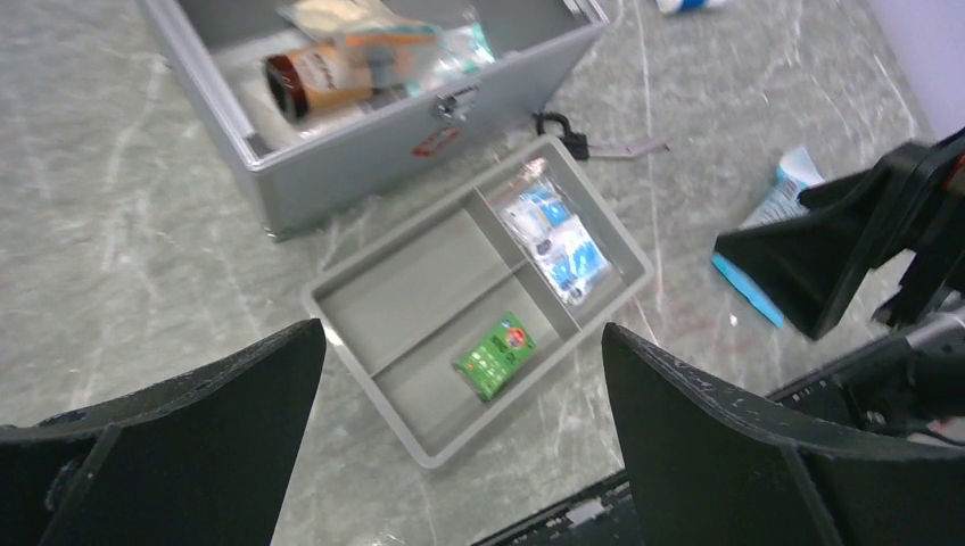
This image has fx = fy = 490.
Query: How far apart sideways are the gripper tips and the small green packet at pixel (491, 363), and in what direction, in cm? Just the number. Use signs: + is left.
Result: -1.2
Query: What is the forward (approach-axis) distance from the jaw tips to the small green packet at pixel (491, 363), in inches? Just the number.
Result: 3.6
